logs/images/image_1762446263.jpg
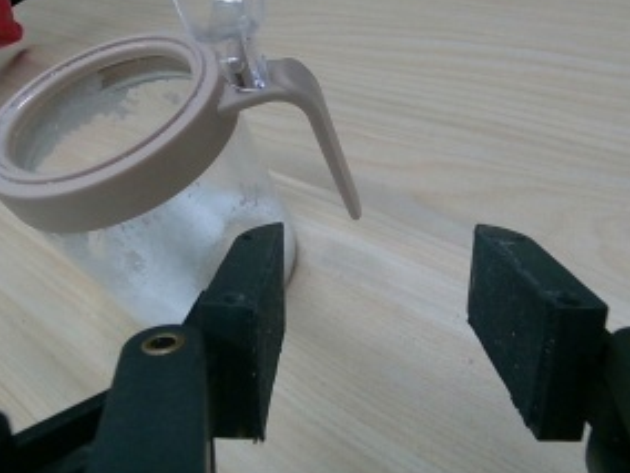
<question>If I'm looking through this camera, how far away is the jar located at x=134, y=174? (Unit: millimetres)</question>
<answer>129 mm.</answer>
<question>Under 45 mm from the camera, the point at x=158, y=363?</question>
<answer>No.</answer>
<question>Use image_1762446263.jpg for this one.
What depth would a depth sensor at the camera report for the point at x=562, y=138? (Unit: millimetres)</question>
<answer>219 mm.</answer>
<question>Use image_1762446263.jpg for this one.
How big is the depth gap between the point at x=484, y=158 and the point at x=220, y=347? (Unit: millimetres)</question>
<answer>150 mm.</answer>
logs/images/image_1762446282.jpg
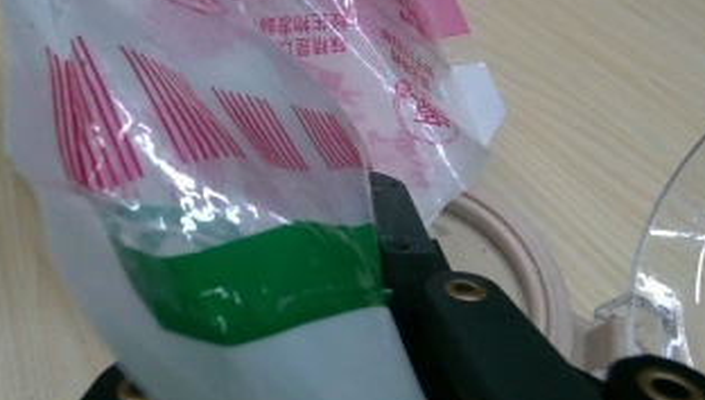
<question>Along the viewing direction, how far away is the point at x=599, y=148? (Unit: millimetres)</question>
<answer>288 mm.</answer>
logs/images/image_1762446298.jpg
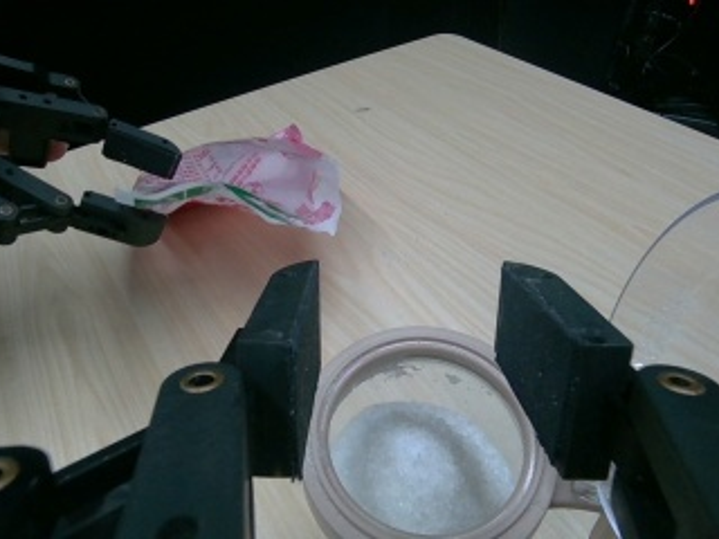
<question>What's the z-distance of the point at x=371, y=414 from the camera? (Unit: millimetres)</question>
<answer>172 mm.</answer>
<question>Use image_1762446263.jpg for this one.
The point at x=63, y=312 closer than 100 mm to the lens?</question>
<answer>No.</answer>
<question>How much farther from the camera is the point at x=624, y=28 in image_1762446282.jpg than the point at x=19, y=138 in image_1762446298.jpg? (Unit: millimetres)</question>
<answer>102 mm.</answer>
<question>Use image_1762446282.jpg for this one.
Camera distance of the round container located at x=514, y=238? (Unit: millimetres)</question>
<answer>139 mm.</answer>
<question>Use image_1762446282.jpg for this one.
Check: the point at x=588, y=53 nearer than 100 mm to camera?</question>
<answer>No.</answer>
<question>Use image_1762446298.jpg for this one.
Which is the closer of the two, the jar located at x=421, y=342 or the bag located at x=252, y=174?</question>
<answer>The jar.</answer>
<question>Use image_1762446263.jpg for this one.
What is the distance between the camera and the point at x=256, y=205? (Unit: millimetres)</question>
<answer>171 mm.</answer>
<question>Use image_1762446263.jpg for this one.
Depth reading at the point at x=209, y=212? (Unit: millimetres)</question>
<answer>153 mm.</answer>
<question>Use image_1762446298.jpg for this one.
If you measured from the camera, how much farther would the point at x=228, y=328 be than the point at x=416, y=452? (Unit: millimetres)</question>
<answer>129 mm.</answer>
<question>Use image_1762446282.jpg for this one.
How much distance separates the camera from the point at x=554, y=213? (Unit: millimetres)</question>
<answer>259 mm.</answer>
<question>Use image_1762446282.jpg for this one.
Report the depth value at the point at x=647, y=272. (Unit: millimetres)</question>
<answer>113 mm.</answer>
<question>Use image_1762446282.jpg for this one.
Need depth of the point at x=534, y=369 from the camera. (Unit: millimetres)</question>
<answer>60 mm.</answer>
